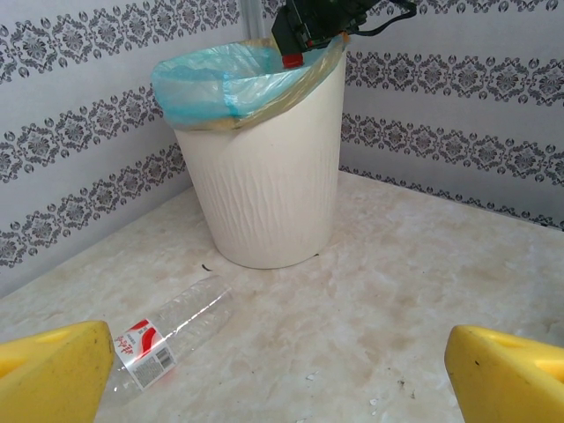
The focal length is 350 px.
Prompt: How far must the end effector move forward until its tips are level with the bin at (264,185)?
Response: 34.9 cm

Prompt: How far away is the lone bottle from the hand's fingertips?
Response: 35.4 cm

Prompt: Sideways distance, fingertips to the bin?
Response: 1.8 cm left

